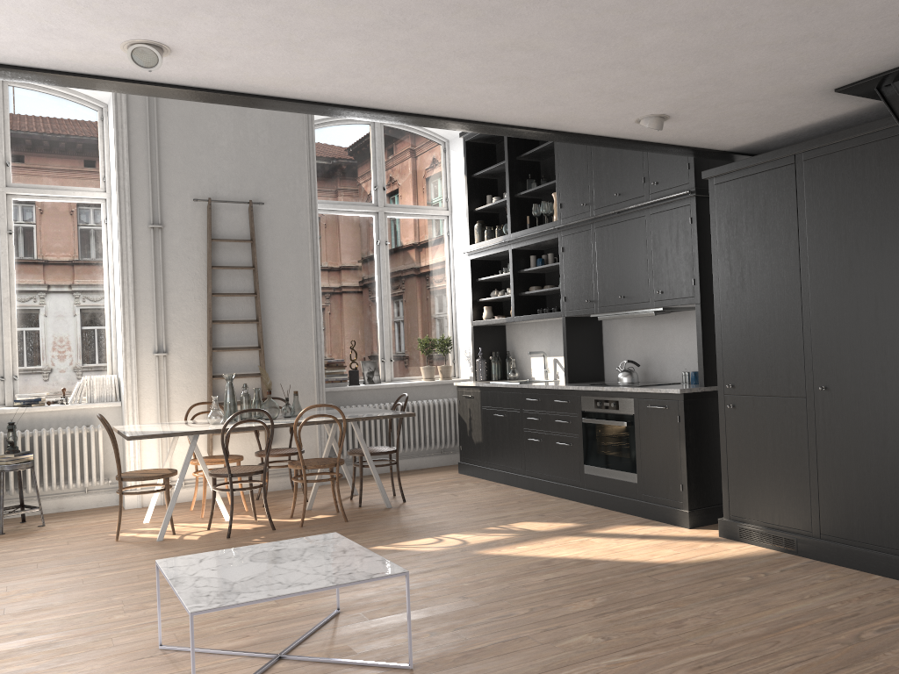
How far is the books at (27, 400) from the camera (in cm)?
684.9
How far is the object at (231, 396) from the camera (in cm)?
637.7
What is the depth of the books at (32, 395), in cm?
686.7
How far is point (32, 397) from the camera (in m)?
6.830
